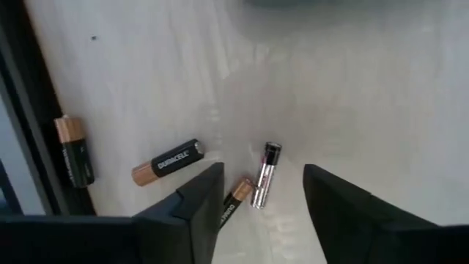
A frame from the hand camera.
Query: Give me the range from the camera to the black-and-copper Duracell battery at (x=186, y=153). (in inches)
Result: 5.8 in
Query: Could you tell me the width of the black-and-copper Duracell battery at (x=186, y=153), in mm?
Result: 13 mm
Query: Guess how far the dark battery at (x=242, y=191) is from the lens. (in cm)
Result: 14.8 cm
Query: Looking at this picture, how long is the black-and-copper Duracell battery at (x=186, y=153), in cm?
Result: 5.1 cm
